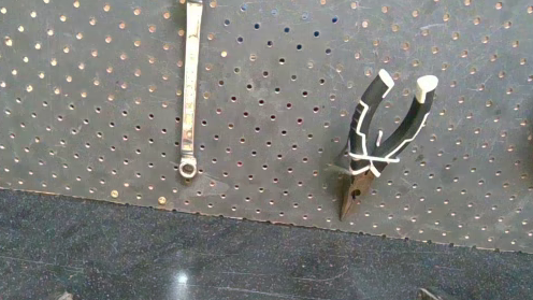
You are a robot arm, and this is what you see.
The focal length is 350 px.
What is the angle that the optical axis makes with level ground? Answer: 24 deg
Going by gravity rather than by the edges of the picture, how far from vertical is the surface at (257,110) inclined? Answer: 4 deg
